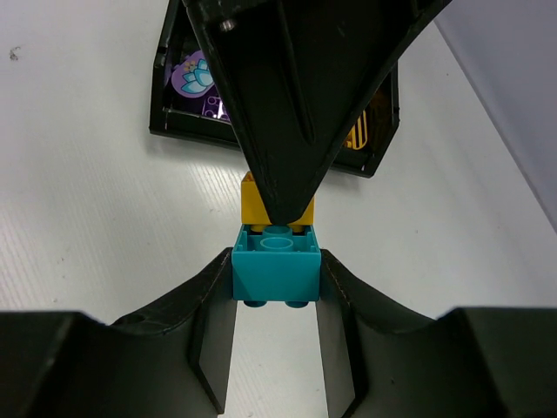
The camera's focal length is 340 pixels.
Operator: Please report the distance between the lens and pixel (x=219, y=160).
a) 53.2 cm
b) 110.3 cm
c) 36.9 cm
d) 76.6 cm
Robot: c
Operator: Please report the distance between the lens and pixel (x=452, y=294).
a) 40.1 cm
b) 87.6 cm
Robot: a
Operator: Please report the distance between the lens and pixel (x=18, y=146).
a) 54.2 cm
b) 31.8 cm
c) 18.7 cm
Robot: b
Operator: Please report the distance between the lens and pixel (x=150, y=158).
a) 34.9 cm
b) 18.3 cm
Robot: a
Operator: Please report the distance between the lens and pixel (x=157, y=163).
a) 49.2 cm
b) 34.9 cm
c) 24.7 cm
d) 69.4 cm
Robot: b
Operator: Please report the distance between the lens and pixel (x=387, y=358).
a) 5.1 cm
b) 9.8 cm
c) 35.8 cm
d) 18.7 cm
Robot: a
